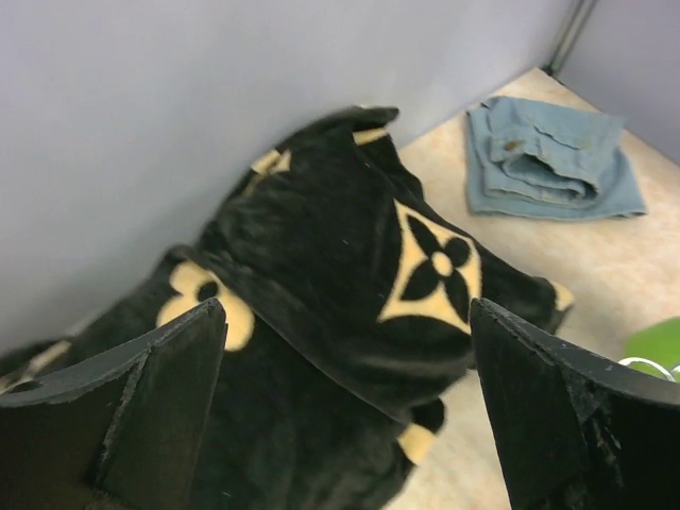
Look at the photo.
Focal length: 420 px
**How much more distant from the viewpoint is point (581, 289) than point (342, 18)?**
around 0.132 m

**how far away is point (120, 250) from the camera in this shot**
around 0.502 m

**In terms of distance to the camera, which is greater: point (319, 188) or point (526, 147)?**
point (526, 147)

**How distant is point (581, 289) from point (120, 250)?**
around 0.617 m

**For this image, is the camera closer to point (327, 77) or not, when compared with point (262, 340)? Yes or no?**
no

**Taking depth into account, what's the distance between point (526, 147) and point (327, 77)?**
around 0.313 m

